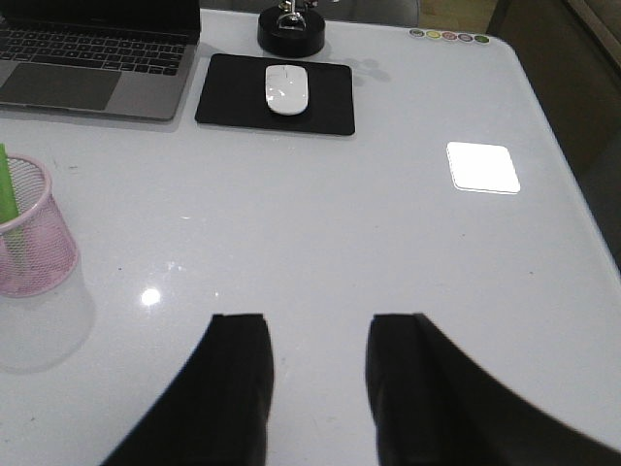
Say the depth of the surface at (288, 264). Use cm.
about 48.6 cm
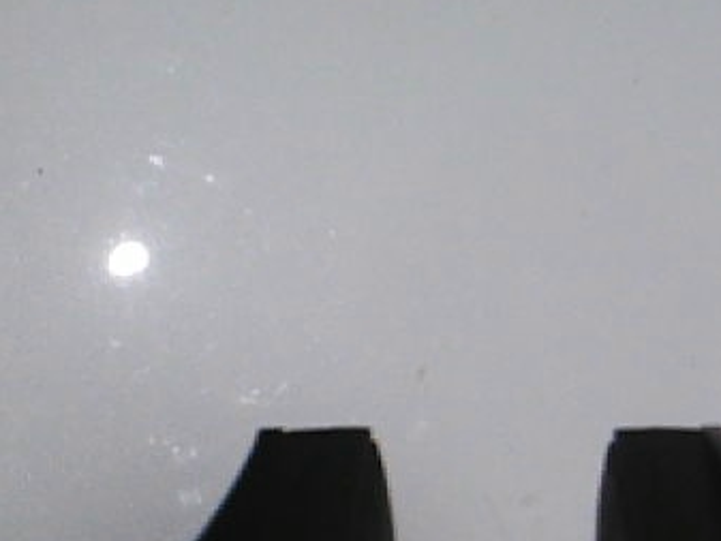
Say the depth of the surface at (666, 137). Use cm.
about 46.7 cm
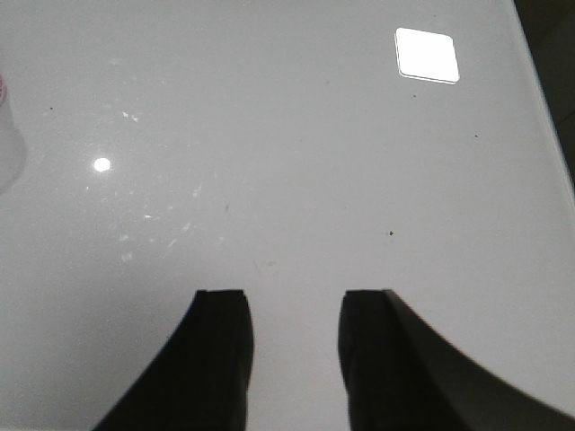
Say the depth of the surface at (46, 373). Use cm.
about 30.6 cm
